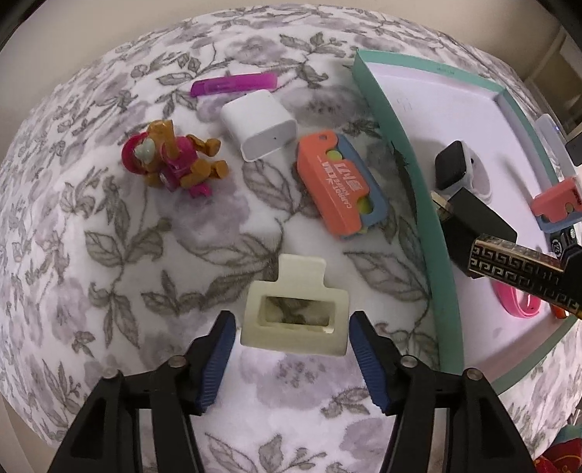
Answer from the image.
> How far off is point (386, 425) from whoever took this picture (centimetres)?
11.0
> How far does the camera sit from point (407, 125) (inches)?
6.6
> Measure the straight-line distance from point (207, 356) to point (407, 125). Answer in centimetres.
21.1
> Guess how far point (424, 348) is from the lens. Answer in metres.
0.124
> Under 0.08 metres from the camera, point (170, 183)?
no
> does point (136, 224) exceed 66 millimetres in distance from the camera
yes
